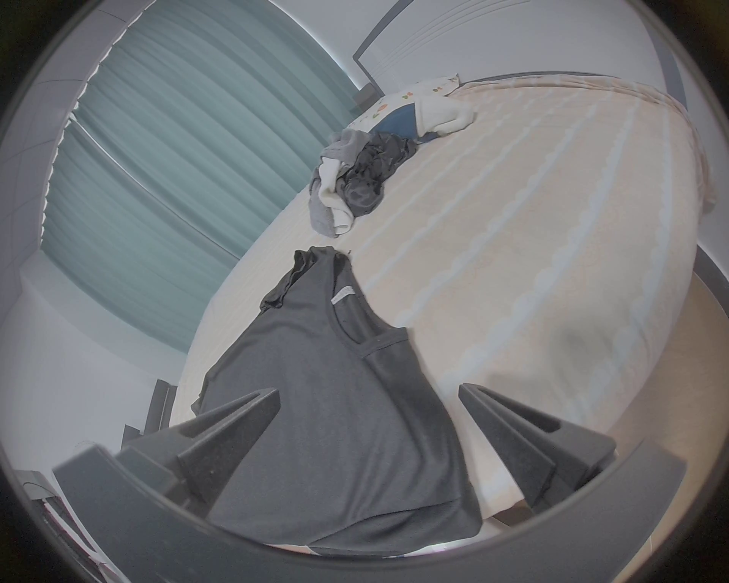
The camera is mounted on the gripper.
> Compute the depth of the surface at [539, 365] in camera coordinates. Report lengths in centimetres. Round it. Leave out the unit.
10
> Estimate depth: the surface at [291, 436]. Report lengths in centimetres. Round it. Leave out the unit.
19
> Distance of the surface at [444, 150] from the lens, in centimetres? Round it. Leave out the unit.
33
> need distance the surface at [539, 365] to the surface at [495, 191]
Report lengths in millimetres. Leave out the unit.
205
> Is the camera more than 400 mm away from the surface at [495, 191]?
no
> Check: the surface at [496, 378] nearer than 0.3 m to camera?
yes
